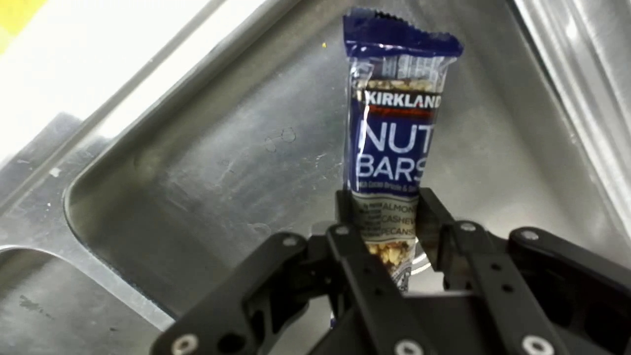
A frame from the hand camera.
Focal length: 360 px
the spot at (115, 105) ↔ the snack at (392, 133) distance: 7.6 inches.
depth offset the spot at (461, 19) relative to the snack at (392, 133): 6.6 inches.
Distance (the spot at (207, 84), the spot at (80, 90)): 5.0 inches.
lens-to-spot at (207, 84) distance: 13.6 inches.
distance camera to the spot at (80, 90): 9.2 inches.
